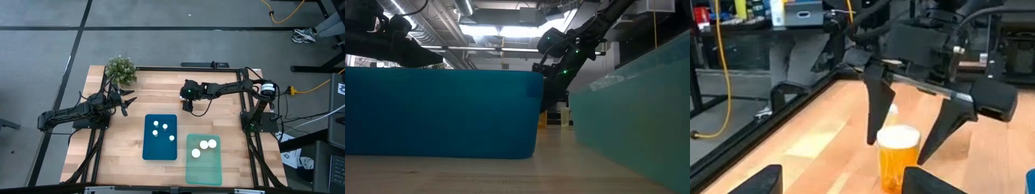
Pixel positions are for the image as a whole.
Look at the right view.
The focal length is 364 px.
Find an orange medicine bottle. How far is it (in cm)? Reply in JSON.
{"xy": [897, 156], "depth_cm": 38.4}
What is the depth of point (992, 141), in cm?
48.8
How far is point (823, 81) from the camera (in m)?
0.770
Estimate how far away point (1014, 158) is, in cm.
44.3
